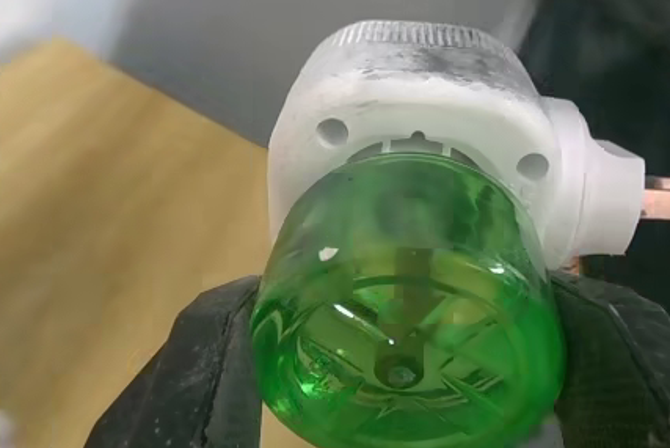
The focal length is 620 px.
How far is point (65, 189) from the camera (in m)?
0.36
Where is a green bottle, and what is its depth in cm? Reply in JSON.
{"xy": [407, 335], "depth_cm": 8.3}
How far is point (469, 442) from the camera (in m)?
0.09
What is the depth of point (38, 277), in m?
0.30
